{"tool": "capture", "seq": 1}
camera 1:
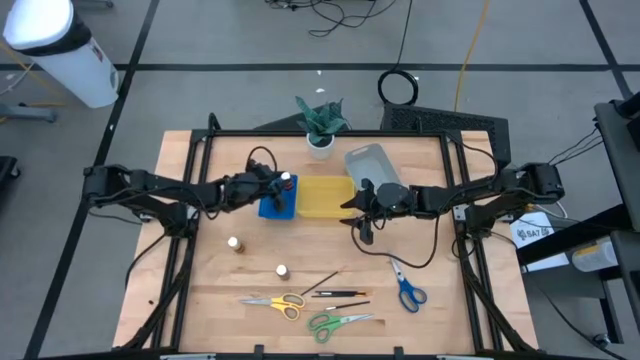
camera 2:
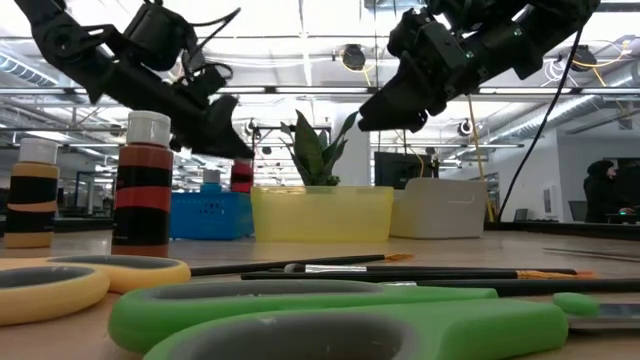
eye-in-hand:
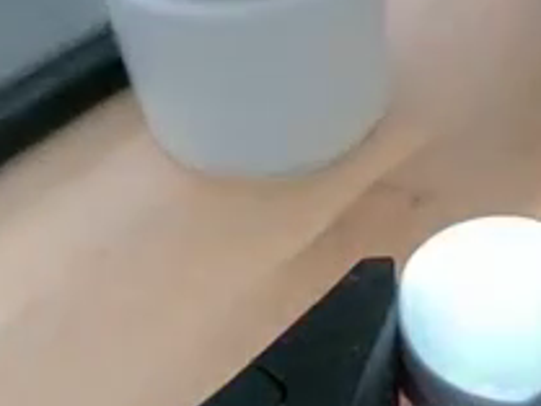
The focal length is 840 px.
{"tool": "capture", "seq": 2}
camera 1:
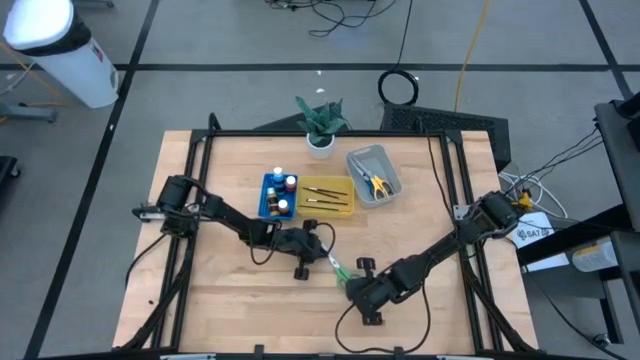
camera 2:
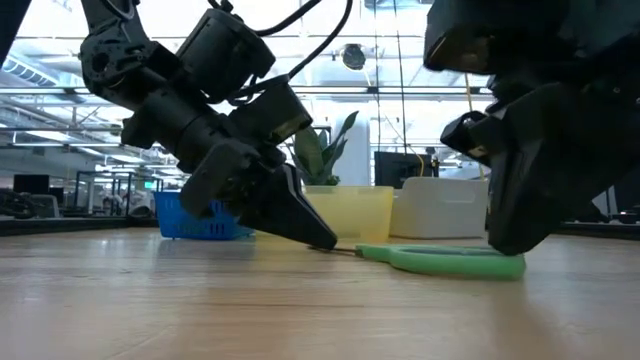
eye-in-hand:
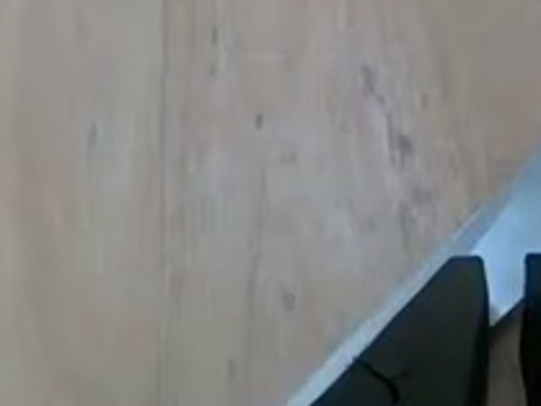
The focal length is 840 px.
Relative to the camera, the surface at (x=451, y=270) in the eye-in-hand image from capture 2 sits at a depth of 0.099 m.
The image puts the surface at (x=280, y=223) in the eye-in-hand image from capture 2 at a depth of 0.116 m.
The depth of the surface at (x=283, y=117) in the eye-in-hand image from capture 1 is 0.278 m.
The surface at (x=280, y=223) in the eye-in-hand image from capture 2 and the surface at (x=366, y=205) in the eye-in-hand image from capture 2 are 0.012 m apart.
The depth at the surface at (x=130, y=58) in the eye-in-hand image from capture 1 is 0.284 m.
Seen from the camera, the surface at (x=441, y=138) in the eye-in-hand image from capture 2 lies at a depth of 0.117 m.
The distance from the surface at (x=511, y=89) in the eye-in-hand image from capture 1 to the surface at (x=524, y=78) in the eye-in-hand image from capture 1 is 0.009 m.
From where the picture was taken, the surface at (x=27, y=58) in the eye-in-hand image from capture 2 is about 0.147 m away.
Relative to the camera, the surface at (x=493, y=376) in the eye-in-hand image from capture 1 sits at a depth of 0.091 m.
